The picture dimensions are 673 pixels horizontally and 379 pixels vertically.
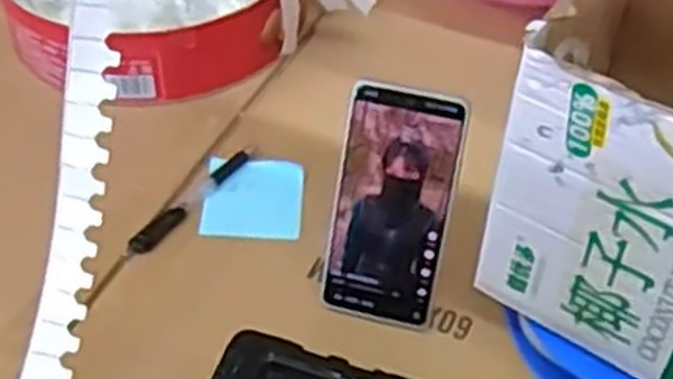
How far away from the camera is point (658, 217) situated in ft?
1.734

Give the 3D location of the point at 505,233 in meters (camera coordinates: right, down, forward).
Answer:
(0.106, 0.027, 0.611)

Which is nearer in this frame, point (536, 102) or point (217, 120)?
point (536, 102)

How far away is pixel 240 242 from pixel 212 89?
169mm

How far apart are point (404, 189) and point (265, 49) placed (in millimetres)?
255

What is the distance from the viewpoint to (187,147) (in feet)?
2.806

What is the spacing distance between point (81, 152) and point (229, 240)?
0.177 m

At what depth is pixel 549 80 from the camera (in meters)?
0.514

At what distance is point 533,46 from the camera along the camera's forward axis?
51.5 centimetres

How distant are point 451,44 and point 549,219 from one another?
0.328 m

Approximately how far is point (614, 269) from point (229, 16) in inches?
15.55

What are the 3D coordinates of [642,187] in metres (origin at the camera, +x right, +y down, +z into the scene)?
(0.164, -0.001, 0.522)

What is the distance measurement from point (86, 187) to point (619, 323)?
0.336 metres

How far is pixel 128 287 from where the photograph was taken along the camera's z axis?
698 mm

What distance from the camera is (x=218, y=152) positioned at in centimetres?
79.7

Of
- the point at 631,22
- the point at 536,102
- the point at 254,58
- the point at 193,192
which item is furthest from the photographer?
the point at 254,58

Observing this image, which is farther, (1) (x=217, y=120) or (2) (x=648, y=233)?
(1) (x=217, y=120)

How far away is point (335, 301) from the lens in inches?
27.09

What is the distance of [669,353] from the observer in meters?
0.589

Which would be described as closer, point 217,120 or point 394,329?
point 394,329

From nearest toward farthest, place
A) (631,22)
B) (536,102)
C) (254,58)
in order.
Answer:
(536,102)
(631,22)
(254,58)

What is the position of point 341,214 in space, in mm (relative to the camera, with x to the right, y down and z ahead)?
(4, 17, 669)

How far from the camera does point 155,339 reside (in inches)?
26.41
